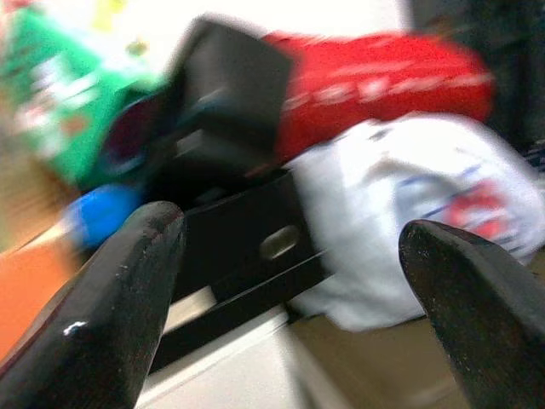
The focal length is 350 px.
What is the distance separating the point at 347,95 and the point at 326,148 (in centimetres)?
8.2

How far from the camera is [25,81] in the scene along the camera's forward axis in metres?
0.330

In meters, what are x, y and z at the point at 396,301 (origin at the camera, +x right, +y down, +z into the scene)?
(0.125, 0.099, 0.353)

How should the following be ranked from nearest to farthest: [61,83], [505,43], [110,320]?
1. [110,320]
2. [61,83]
3. [505,43]

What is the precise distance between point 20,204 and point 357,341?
1.176ft

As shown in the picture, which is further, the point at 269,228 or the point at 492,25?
the point at 492,25

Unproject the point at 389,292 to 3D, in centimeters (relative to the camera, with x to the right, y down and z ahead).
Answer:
(11.8, 9.0, 35.2)

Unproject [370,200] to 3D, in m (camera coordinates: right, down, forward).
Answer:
(0.104, -0.004, 0.372)

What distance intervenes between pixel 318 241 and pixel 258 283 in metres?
0.081

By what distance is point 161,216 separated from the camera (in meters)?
0.085

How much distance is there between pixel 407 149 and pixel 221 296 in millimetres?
265

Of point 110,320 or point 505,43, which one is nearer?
point 110,320

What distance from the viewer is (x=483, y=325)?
0.223ft

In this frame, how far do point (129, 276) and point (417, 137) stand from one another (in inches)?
16.72

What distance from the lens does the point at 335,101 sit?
0.454 meters

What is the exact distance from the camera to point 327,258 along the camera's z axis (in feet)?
1.221

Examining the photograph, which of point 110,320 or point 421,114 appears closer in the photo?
point 110,320

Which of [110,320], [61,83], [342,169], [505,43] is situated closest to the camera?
[110,320]

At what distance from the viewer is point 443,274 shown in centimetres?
8.1

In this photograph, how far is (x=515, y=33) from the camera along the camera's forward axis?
32.18 inches

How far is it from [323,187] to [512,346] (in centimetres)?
33.5

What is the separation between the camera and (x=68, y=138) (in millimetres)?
330

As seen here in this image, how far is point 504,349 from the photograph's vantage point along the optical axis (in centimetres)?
6.2
